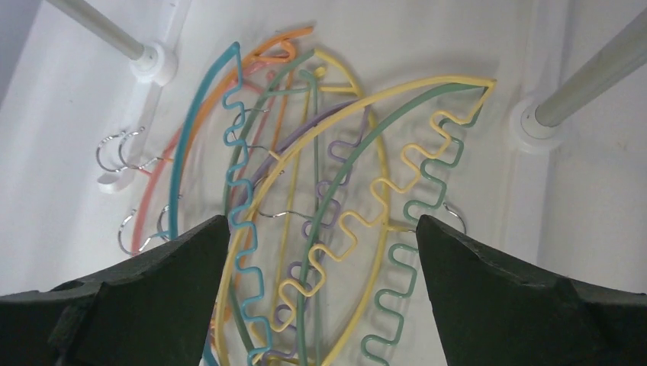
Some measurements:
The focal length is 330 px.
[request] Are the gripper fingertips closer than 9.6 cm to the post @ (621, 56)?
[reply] nope
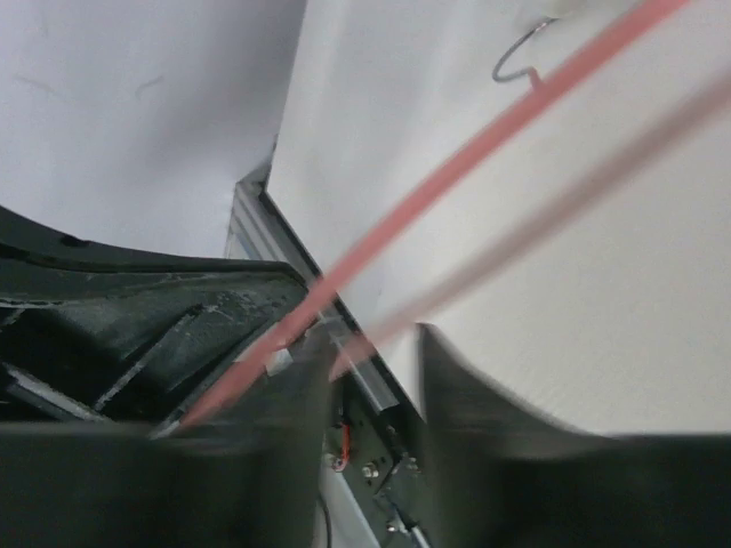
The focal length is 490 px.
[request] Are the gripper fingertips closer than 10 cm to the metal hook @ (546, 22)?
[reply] nope
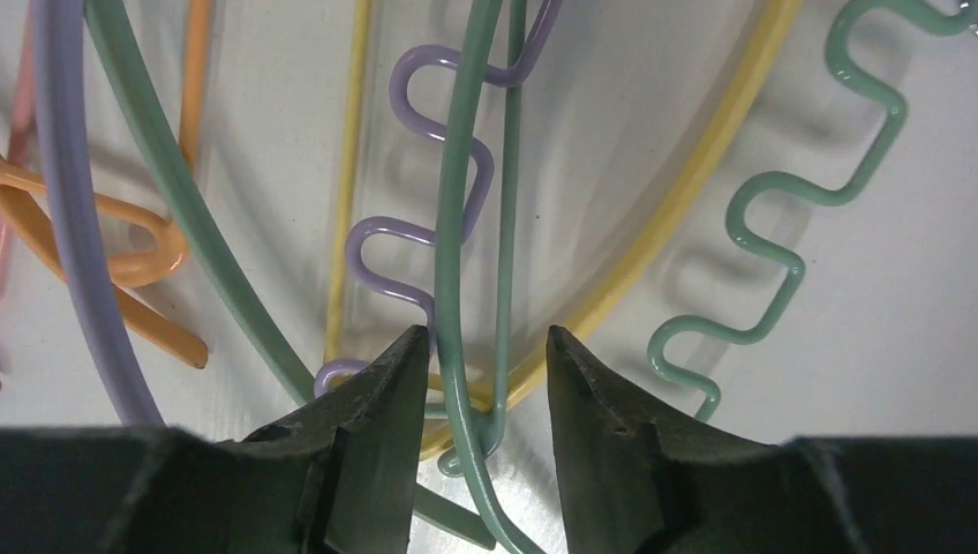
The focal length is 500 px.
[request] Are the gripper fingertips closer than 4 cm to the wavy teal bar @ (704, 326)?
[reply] nope
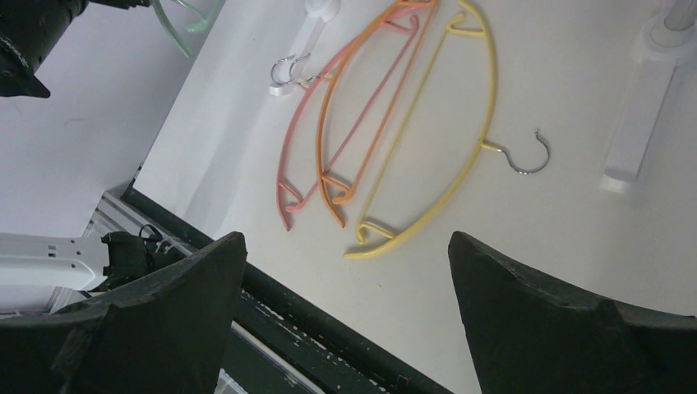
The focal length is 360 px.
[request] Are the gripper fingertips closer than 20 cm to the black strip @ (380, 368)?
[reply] nope
